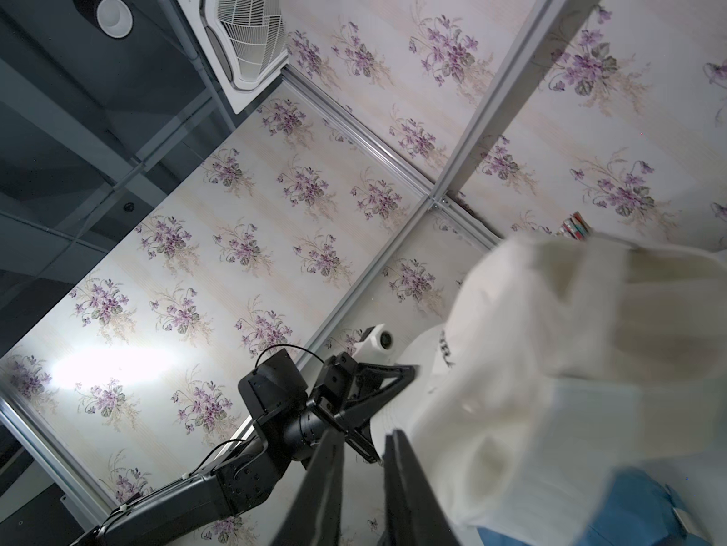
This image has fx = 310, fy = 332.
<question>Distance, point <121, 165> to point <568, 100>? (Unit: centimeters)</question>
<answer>Around 268.6 cm</answer>
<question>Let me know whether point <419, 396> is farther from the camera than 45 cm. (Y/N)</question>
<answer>N</answer>
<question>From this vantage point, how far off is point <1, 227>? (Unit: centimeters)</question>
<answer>Around 176.7 cm</answer>
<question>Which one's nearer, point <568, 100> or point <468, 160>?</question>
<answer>Point <568, 100></answer>
